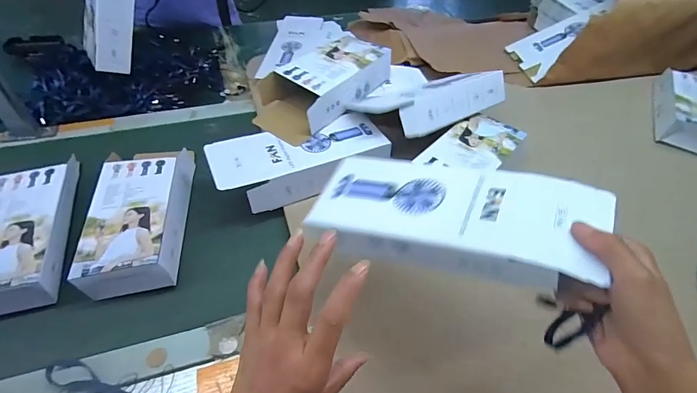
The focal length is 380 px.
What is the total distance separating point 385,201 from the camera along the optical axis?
1.178 feet

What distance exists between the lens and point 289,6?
7.589 ft

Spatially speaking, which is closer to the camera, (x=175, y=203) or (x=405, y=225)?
(x=405, y=225)

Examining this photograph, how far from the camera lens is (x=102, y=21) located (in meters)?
0.596

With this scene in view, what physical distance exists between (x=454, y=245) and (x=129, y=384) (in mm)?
357

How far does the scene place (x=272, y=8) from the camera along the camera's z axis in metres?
2.289

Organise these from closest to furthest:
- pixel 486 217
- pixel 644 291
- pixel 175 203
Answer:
pixel 644 291
pixel 486 217
pixel 175 203

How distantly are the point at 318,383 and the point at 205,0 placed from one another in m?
0.964

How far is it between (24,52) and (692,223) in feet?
4.239

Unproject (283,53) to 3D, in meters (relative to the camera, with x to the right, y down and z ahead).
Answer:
(-0.137, -0.300, 0.794)

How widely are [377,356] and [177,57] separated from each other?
2.524 feet

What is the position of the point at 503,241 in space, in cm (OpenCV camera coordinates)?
(12.0, 3.5, 29.2)

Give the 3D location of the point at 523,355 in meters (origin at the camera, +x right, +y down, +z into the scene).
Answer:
(0.188, 0.171, 0.404)

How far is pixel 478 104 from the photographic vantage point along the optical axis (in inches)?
23.84

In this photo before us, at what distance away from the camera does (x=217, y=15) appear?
959 millimetres

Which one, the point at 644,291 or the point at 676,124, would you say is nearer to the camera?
the point at 644,291

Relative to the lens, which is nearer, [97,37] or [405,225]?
[405,225]

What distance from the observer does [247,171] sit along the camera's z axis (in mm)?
513

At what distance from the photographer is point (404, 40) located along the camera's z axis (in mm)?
821

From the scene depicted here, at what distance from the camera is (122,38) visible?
615 mm

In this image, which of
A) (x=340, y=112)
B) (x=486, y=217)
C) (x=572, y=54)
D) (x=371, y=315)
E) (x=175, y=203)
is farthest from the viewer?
(x=572, y=54)

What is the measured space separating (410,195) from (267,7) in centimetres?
231.0

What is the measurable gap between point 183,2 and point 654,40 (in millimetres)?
1027
